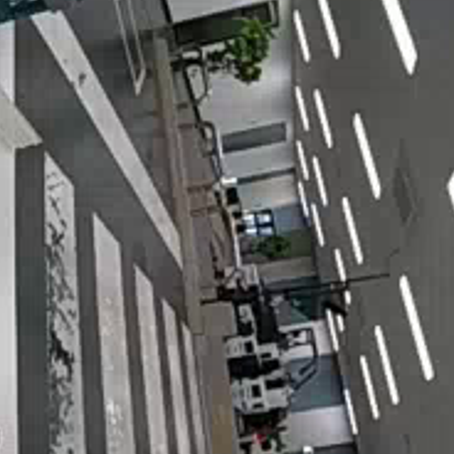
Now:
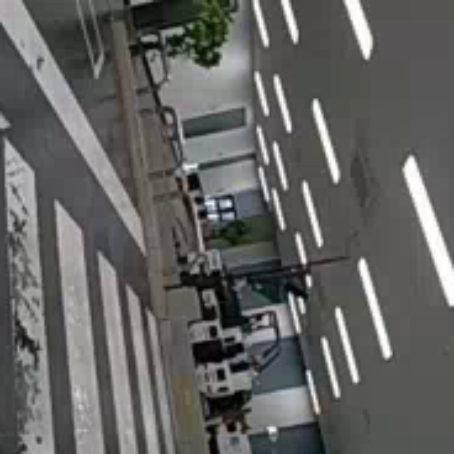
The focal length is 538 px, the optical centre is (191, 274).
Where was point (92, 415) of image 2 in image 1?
[125, 429]
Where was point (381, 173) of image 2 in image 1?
[424, 192]
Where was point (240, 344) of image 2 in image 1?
[276, 360]
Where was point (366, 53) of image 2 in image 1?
[409, 66]
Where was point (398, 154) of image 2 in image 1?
[443, 172]
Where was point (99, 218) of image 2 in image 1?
[136, 231]
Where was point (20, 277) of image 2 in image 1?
[57, 289]
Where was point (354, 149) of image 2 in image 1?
[395, 166]
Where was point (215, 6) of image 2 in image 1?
[256, 22]
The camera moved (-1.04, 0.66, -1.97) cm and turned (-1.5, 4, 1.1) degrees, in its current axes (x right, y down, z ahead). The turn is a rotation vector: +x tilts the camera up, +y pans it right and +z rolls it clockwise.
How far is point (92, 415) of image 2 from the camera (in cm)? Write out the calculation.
Match in image 1: (125, 429)
Lens distortion: small
With the camera's turn undone = (125, 429) rotated by (1.5, -4, -1.1) degrees = (90, 417)
Disparity in x = 90 − 92 = -2 px, too small to triangulate
Depth ≈ 344.8 cm
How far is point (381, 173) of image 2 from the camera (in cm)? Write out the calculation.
Match in image 1: (424, 192)
Lens distortion: small
With the camera's turn undone = (424, 192) rotated by (1.5, -4, -1.1) degrees = (380, 176)
Disparity in y = 176 − 173 = 3 px, too small to triangulate
Depth ≈ 546.8 cm
